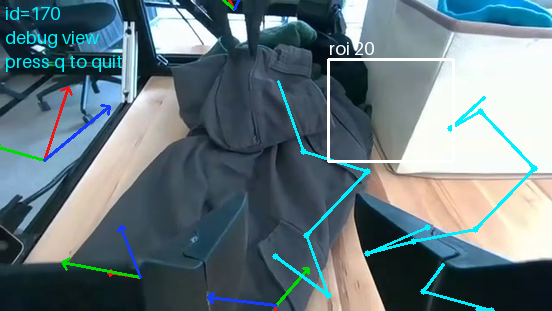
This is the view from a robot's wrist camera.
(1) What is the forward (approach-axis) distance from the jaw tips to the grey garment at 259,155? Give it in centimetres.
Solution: 24.6 cm
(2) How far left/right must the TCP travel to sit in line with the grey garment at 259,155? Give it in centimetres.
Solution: Left by 3.7 cm
